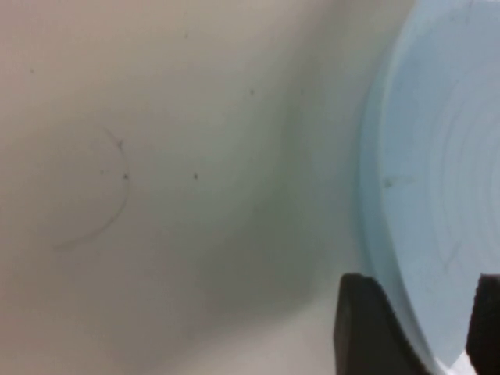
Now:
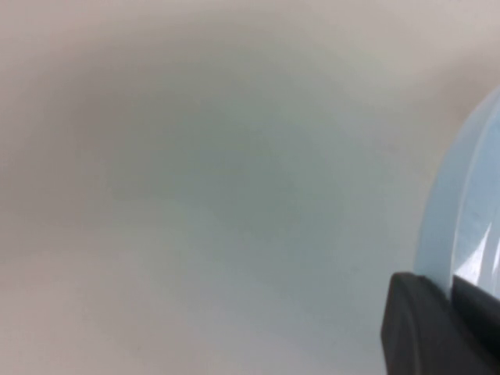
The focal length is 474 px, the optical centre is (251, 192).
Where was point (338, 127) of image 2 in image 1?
out of view
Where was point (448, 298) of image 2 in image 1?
on the gripper
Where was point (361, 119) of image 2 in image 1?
out of view
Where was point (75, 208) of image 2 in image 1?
out of view
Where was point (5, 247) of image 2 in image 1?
out of view
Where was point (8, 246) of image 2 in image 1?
out of view
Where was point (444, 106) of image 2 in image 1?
out of view
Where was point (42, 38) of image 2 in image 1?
out of view
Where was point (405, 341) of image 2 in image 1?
on the gripper
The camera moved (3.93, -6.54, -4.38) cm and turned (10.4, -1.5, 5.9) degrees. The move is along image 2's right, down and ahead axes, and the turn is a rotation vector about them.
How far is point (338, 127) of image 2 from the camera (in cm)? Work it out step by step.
In image 1: out of view, so can't triangulate
Depth by eye ≈ 26.5 cm
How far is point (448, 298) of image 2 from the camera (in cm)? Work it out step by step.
In image 1: it moves with the camera, so can't triangulate
Depth by eye ≈ 10.3 cm
